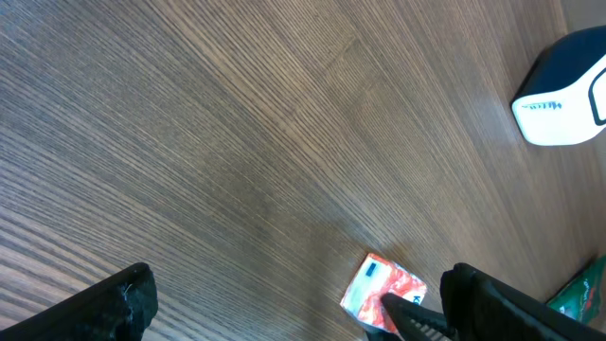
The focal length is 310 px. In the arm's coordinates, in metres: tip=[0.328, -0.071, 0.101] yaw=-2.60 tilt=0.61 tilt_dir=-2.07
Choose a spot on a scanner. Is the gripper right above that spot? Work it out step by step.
Scanner: pixel (563, 90)
Going straight down, the gripper lands at: (207, 198)
Error right in the picture ~ 0.347 m
Error up in the picture ~ 0.082 m
Picture right, in the arm's axes = (cos(yaw), sin(yaw)) = (cos(-2.60), sin(-2.60)) = (-0.857, -0.516)
Picture up, in the arm's axes = (-sin(yaw), cos(yaw)) = (0.516, -0.857)
Move = error right * picture right + error up * picture up = 0.347 * (-0.857, -0.516) + 0.082 * (0.516, -0.857) = (-0.255, -0.249) m
Goal = tip + move = (0.328, -0.071) + (-0.255, -0.249) = (0.073, -0.320) m
Distance to move = sqrt((-0.255)**2 + (-0.249)**2) = 0.356 m
Lined up (within 0.02 m)? 0.356 >= 0.02, so no
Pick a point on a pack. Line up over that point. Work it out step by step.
Pack: pixel (371, 283)
Going straight down, the gripper lands at: (207, 198)
Error right in the picture ~ 0.138 m
Error up in the picture ~ -0.093 m
Picture right, in the arm's axes = (cos(yaw), sin(yaw)) = (cos(-2.60), sin(-2.60)) = (-0.857, -0.516)
Picture up, in the arm's axes = (-sin(yaw), cos(yaw)) = (0.516, -0.857)
Move = error right * picture right + error up * picture up = 0.138 * (-0.857, -0.516) + (-0.093) * (0.516, -0.857) = (-0.166, 0.008) m
Goal = tip + move = (0.328, -0.071) + (-0.166, 0.008) = (0.162, -0.063) m
Distance to move = sqrt((-0.166)**2 + 0.008**2) = 0.166 m
Lined up to begin with (within 0.02 m)? 0.166 >= 0.02, so no
